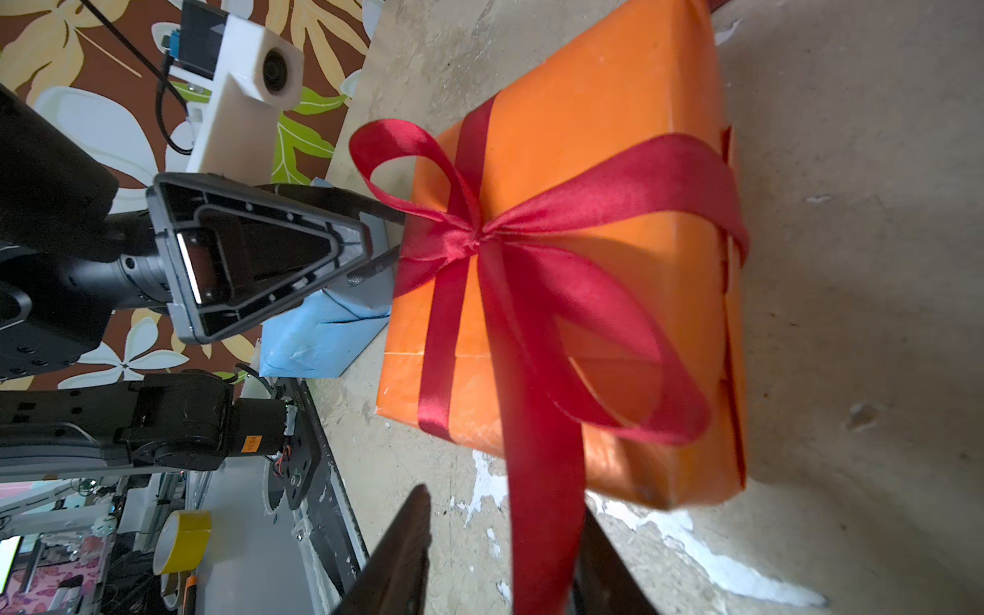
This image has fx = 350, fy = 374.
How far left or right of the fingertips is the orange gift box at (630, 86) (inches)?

1.5in right

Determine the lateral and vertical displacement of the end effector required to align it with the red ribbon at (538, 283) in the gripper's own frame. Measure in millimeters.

13mm right and 50mm up

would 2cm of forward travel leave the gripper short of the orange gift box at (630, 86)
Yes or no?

yes

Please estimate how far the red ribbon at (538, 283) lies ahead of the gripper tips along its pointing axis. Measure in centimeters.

about 2.6cm

